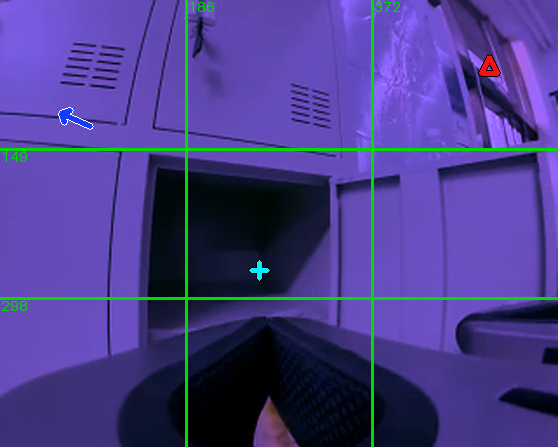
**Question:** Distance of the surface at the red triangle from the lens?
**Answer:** It's about 266.3 cm away.

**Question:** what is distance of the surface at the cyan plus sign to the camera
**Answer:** That's 73.0 cm.

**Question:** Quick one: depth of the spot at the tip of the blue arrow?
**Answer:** 20.9 cm.

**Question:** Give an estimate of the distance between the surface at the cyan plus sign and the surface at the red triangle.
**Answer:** Looks like 415.6 cm.

